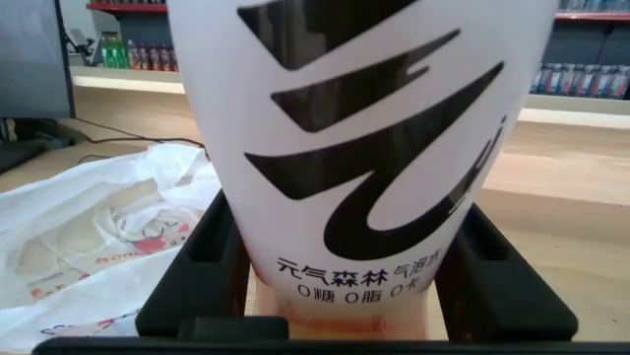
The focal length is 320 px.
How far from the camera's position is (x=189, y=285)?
7.2 centimetres

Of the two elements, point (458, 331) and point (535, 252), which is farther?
point (535, 252)

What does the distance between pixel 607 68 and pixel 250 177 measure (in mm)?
2145

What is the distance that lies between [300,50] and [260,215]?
0.123 ft

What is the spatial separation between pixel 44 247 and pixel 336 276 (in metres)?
0.470

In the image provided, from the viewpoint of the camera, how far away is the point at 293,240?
0.070m

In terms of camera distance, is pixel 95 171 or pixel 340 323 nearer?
pixel 340 323

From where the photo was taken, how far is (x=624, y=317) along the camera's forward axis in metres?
0.321

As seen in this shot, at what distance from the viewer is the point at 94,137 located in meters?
0.759

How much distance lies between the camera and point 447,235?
0.074 metres

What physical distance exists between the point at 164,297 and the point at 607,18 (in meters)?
2.185

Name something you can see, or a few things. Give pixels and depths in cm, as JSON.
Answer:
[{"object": "bottle", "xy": [364, 148], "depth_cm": 5.4}]

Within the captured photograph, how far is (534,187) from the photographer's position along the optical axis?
0.538 m

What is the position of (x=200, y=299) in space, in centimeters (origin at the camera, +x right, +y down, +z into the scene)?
(-2.5, 2.7, 6.9)

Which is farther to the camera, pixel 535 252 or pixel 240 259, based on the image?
pixel 535 252

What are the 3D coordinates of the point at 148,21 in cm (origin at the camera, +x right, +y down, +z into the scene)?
(-104.5, -98.0, 200.8)

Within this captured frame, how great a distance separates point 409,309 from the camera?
8.9cm

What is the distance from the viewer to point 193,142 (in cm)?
69.6
